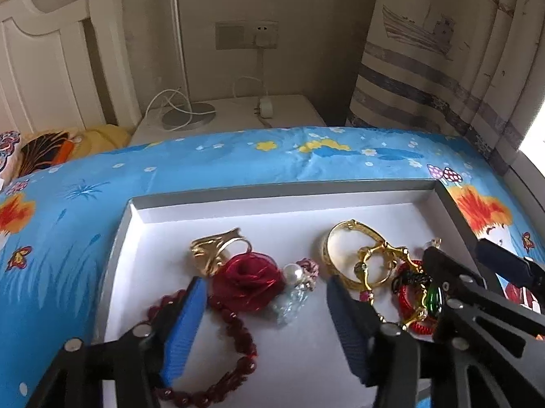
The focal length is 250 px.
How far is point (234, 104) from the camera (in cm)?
67.2
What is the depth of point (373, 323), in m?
0.08
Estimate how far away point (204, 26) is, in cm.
53.6
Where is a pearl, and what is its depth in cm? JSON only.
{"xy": [293, 272], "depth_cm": 15.1}
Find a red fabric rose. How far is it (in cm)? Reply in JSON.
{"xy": [247, 283], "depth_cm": 14.9}
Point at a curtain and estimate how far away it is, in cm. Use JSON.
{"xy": [451, 52], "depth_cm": 33.6}
